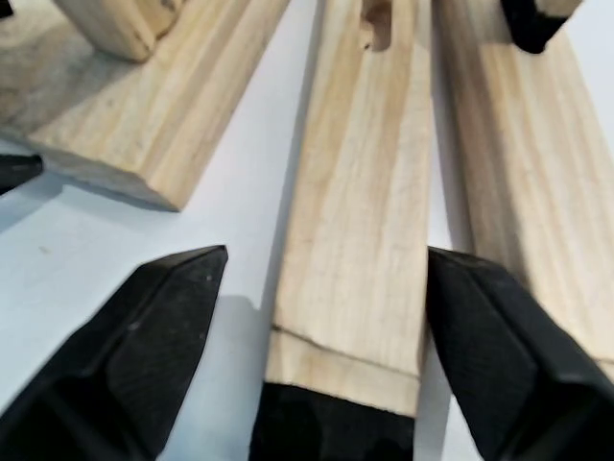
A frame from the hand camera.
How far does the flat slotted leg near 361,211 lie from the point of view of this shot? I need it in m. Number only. 0.089
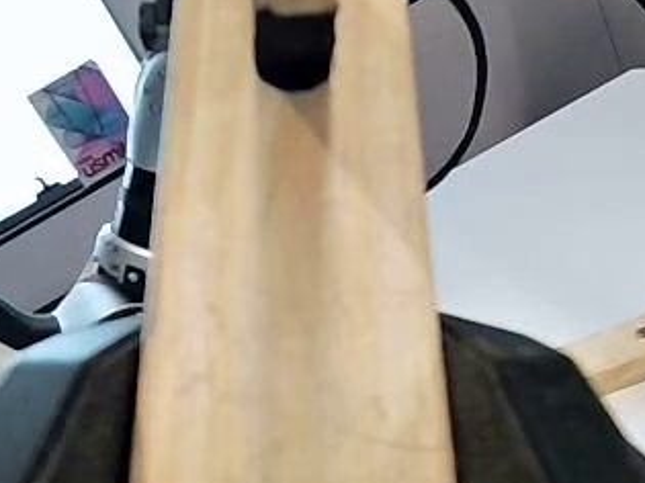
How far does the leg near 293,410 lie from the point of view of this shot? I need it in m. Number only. 0.073
